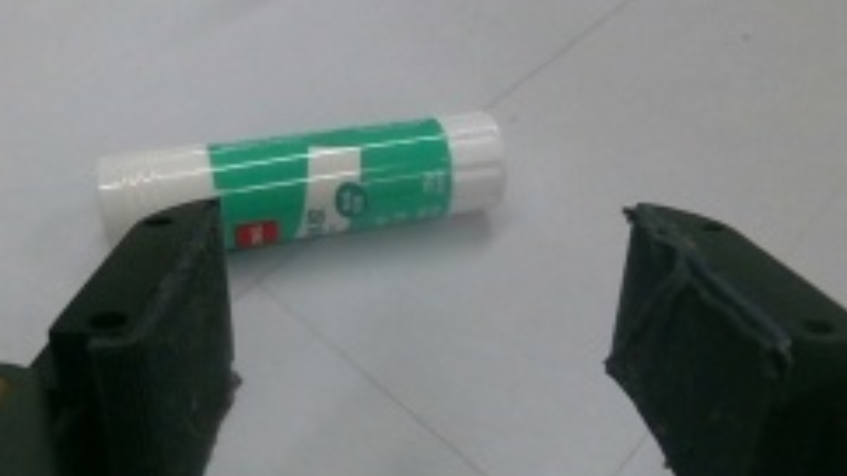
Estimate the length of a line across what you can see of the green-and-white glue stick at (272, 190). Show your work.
Actual size ≈ 9.4 cm
Edge pixels: (102, 210), (501, 164)
Size in the image = √((501 − 102)² + (210 − 164)²) = 402 px
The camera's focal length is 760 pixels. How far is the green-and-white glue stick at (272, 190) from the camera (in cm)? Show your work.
Distance = focal length × actual size / size in the image = 760 × 9.4 / 402 = 17.8 cm
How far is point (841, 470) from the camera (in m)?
0.079
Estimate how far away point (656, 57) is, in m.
0.244
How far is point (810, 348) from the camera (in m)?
0.076
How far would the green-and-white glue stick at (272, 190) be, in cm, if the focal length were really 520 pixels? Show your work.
Distance = focal length × actual size / size in the image = 520 × 9.4 / 402 = 12.2 cm
